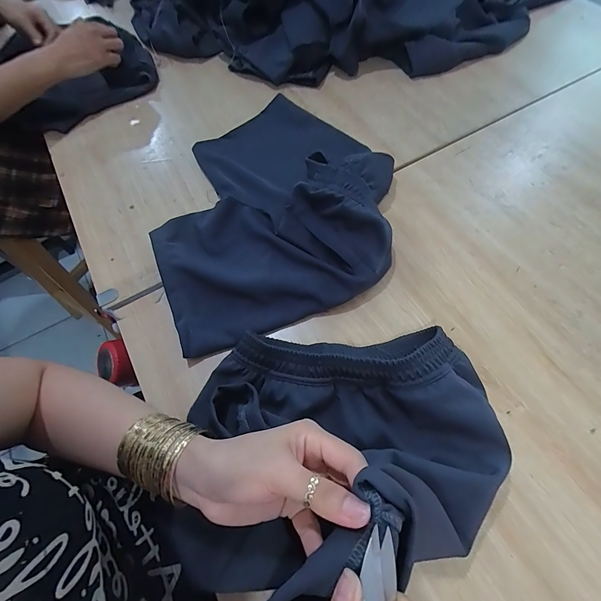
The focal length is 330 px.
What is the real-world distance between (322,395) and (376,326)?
0.393ft

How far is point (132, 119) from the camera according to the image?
0.634m

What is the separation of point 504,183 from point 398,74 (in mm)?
323

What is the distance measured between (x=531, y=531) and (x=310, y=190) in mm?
441

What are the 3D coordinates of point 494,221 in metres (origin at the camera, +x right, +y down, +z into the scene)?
(0.287, -0.116, 0.483)

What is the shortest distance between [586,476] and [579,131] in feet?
1.818

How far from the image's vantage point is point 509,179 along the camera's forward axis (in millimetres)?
517

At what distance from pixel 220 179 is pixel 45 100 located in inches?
15.47

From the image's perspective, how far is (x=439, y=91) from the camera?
0.611 metres

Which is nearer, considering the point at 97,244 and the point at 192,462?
the point at 192,462

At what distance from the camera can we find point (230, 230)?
0.496 meters

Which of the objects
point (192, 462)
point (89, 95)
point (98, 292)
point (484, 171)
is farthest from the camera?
point (89, 95)

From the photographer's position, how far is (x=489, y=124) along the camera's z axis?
22.64 inches

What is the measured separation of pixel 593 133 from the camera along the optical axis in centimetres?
55.7

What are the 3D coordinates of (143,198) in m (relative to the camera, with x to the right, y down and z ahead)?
(-0.259, -0.168, 0.539)

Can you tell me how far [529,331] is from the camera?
0.407 metres

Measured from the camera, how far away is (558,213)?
19.08 inches

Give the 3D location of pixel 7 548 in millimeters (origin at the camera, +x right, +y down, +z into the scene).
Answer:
(-149, 126, 166)

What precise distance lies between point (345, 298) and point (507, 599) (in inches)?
12.78

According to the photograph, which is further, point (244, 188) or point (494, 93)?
point (494, 93)

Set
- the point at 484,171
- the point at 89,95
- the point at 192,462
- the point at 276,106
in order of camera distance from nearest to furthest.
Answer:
the point at 192,462, the point at 484,171, the point at 276,106, the point at 89,95

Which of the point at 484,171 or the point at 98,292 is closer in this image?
the point at 98,292

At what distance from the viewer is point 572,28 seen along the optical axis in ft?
2.264
